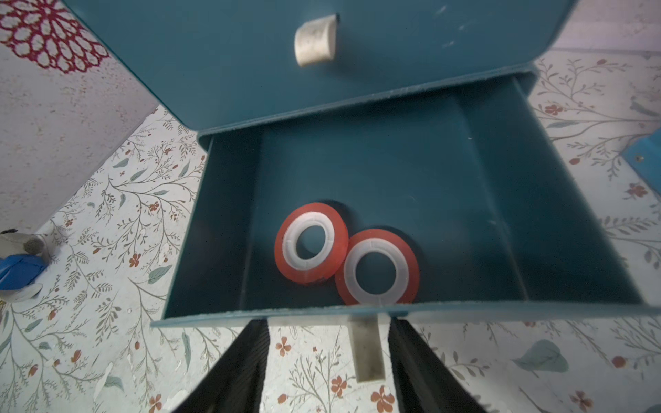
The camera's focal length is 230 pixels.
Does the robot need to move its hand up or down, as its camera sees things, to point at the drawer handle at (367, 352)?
I'd say down.
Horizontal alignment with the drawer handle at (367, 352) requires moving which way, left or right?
I'd say right.
